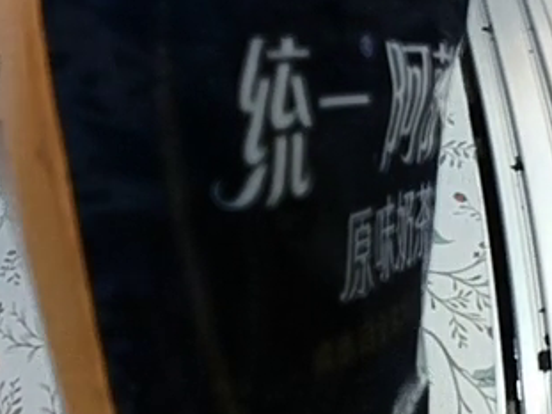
Q1. Report the point-to-point distance between pixel (419, 219) and pixel (547, 375). Give it in meters. Roughly is fine. Just the number.
A1. 0.30

Q2. What's the camera's distance to pixel (417, 50), in meters? Roughly is fine. Just the number.
A2. 0.06

Q3. I'd like the distance from the camera to pixel (419, 219). Give it in meters. Roughly is fine. Just the number.
A3. 0.06

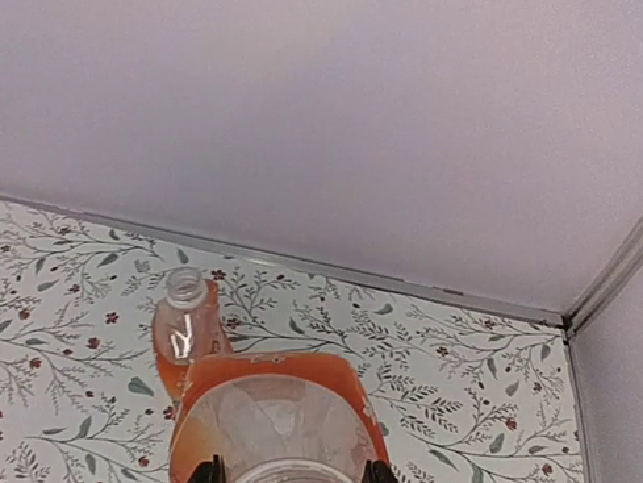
Q4. Report the point-to-point distance between pixel (363, 309) and pixel (107, 33). Give it in meters. Roughly is fine. Just the number.
A4. 0.45

Q5. What's the camera's distance to pixel (496, 233), in meters? Roughly is fine. Just the number.
A5. 0.55

Q6. I'd like the distance from the camera to pixel (363, 309). Give it in meters. Roughly is fine. Just the number.
A6. 0.56

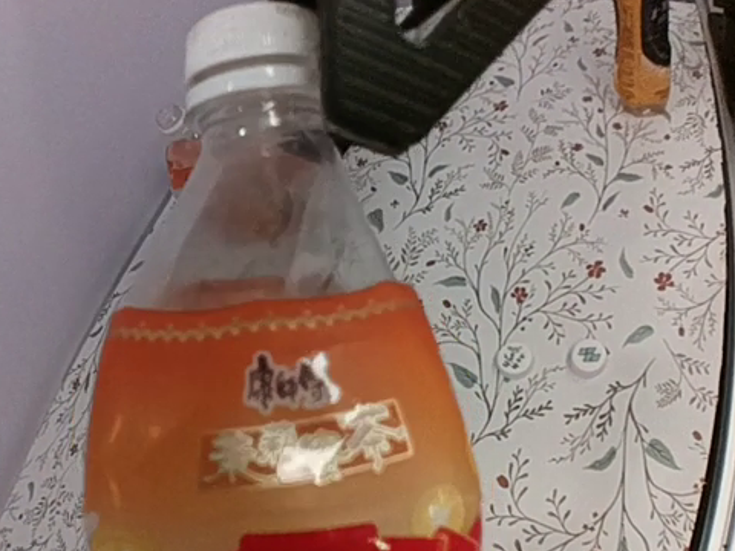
Q7. Report the point-to-point distance between pixel (241, 271) and pixel (651, 302). Give it in meters. Roughly is fine. Just the number.
A7. 0.42

Q8. What's the camera's distance to pixel (706, 32), in meters? Roughly is fine. Just the number.
A8. 0.54

Q9. I'd like the distance from the camera to pixel (241, 271). Give it in meters. Roughly is fine. Just the number.
A9. 0.07

